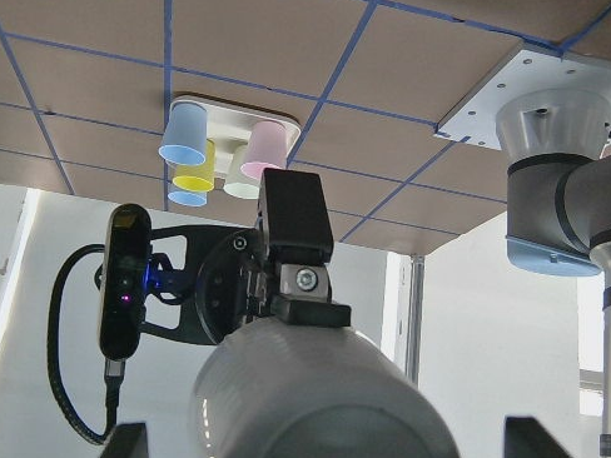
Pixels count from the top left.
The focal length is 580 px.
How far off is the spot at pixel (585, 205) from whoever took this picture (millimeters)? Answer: 688 mm
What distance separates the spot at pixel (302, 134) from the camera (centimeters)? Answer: 101.8 cm
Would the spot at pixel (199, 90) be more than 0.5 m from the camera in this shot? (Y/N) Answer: Y
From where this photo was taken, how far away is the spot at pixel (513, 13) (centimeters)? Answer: 67.1 cm
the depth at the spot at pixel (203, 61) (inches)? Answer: 32.6 in
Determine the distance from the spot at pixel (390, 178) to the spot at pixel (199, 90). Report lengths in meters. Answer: 0.438 m
